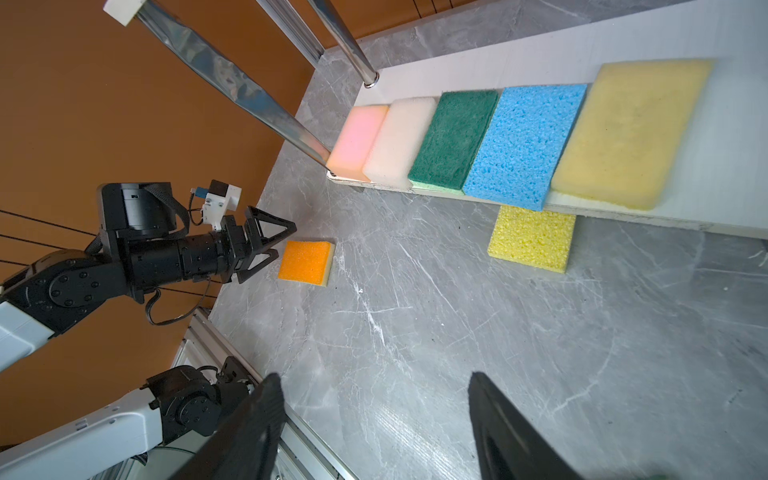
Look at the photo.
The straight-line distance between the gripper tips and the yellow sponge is 10.6 inches.
